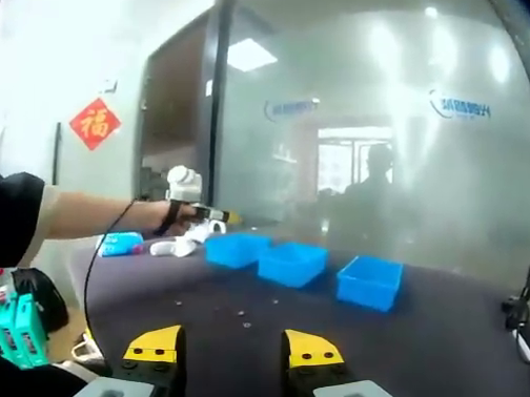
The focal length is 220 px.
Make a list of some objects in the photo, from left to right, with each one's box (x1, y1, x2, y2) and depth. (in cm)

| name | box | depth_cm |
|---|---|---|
| blue wipes package | [99, 232, 143, 257] | 57.5 |
| blue plastic bin | [205, 233, 270, 269] | 53.9 |
| blue plastic bin | [258, 243, 328, 288] | 43.7 |
| blue plastic bin | [337, 256, 404, 312] | 32.8 |

